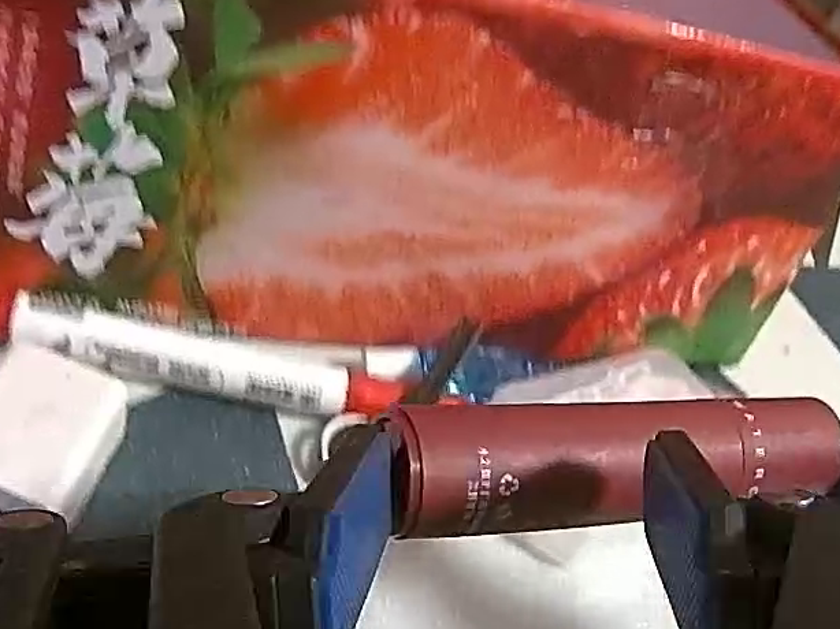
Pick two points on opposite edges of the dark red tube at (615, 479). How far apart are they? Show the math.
Real size ≈ 1.9 cm
Opposite edges: (614, 404), (617, 522)
Size in pixels = √((617 − 614)² + (522 − 404)²) = 118 px
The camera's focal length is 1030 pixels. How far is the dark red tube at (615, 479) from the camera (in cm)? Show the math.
Depth = focal length × real size ÷ size in pixels = 1030 × 1.9 ÷ 118 = 16.6 cm
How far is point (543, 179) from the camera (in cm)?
30.5
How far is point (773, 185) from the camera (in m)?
0.335
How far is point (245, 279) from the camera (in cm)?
29.6
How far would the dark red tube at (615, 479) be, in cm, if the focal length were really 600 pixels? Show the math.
Depth = focal length × real size ÷ size in pixels = 600 × 1.9 ÷ 118 = 9.7 cm
